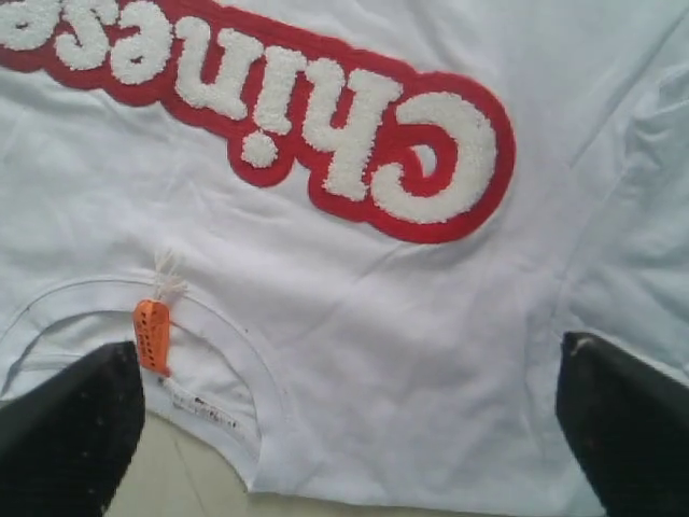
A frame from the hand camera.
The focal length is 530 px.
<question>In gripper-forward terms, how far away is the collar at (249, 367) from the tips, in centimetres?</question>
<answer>about 16.0 centimetres</answer>
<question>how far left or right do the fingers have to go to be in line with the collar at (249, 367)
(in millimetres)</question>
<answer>56 millimetres to the left</answer>
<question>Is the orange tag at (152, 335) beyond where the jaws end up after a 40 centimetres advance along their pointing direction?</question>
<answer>no</answer>
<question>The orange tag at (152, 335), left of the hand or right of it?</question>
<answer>left</answer>
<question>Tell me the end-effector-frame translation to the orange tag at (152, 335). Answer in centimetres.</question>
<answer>10.9 centimetres to the left / 8.7 centimetres down / 16.0 centimetres forward</answer>
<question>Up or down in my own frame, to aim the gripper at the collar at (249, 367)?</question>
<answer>down</answer>
